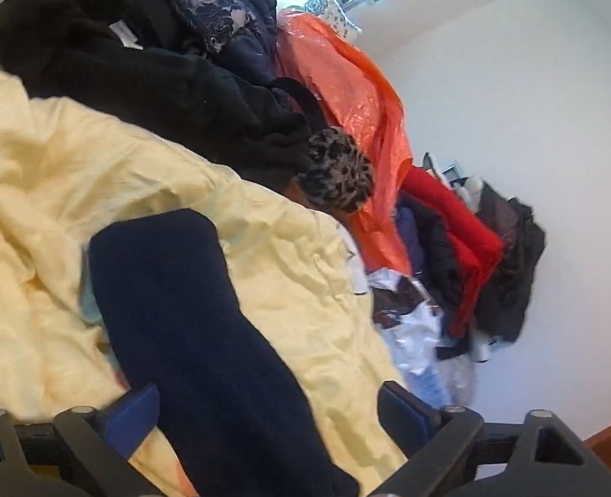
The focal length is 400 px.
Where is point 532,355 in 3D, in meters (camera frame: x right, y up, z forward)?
(1.261, -0.543, 1.890)

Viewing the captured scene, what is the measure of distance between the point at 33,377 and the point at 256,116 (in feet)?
0.807

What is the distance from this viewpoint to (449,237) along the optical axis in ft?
4.705

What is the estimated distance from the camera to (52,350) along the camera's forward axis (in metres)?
0.119

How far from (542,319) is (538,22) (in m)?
1.941

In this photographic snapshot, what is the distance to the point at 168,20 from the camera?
0.383m

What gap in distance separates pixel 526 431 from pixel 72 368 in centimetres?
14.1

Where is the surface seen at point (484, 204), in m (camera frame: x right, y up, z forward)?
(0.781, 0.205, 1.623)

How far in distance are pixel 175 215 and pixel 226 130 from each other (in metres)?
0.094

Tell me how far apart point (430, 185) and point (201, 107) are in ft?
4.873

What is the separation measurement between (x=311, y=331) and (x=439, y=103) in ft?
7.717

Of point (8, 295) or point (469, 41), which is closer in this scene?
point (8, 295)

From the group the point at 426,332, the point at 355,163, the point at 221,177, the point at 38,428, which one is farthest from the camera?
the point at 426,332

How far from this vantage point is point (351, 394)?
269mm

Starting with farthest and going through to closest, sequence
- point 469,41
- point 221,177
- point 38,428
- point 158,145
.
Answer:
1. point 469,41
2. point 221,177
3. point 158,145
4. point 38,428

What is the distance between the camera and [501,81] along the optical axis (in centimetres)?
212.4

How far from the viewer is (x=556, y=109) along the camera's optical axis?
1977 millimetres

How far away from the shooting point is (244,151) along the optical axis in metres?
0.281

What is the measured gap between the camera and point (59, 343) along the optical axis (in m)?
0.127

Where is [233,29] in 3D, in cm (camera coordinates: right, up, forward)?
(-8.2, 27.4, 43.8)

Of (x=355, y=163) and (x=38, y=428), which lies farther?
(x=355, y=163)

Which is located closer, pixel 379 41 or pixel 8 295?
pixel 8 295

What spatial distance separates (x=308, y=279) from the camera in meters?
0.310
